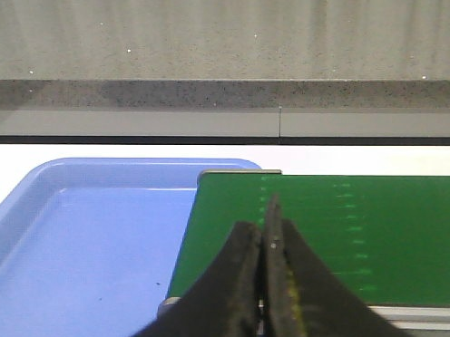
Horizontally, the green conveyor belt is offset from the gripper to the right.
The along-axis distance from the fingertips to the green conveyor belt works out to 7.7 in.
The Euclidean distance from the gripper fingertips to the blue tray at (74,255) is 14.0 in.
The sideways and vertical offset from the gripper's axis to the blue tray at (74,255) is 6.7 in to the left and 6.6 in down.
